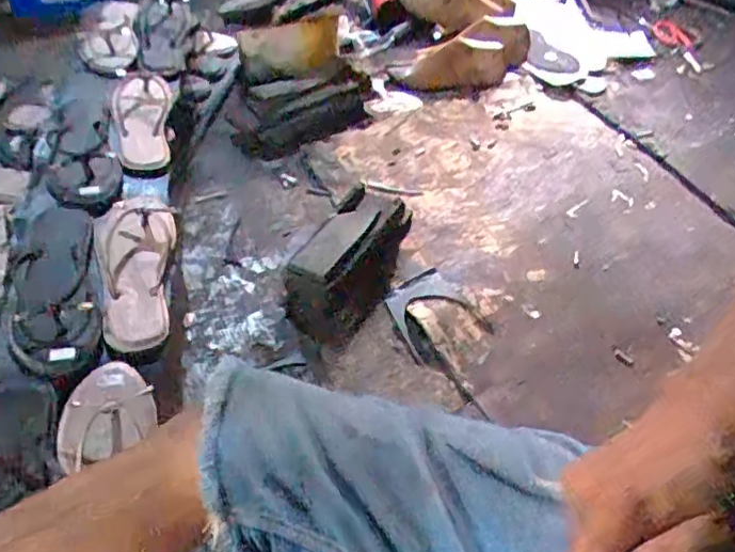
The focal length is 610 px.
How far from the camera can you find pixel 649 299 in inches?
32.82

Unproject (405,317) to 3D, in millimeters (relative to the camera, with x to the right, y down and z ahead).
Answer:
(49, 53, 785)

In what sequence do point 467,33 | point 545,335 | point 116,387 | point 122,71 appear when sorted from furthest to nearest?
1. point 467,33
2. point 122,71
3. point 545,335
4. point 116,387

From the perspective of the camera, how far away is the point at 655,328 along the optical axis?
2.636 ft

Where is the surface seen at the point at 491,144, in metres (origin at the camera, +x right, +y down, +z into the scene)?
(0.211, -0.224, 1.050)

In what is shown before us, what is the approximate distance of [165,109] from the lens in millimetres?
965

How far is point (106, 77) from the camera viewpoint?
989 mm

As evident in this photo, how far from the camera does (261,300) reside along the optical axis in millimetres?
799

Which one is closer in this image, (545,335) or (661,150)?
(545,335)

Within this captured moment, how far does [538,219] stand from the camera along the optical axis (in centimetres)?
91.5

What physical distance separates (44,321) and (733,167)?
1.06m

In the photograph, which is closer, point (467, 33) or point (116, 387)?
point (116, 387)

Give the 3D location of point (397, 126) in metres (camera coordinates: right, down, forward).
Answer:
(0.051, -0.258, 1.059)

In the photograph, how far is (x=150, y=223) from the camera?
74.7cm

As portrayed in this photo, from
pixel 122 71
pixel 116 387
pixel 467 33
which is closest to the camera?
pixel 116 387

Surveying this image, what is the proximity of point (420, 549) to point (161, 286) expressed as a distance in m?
0.46

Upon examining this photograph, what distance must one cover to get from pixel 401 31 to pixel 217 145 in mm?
512

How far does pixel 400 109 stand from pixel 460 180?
0.21 meters

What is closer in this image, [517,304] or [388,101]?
[517,304]

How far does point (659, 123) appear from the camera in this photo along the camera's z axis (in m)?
1.09

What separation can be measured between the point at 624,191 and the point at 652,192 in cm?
5.0

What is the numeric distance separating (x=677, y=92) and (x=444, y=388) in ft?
2.61

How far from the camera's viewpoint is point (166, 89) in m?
0.98
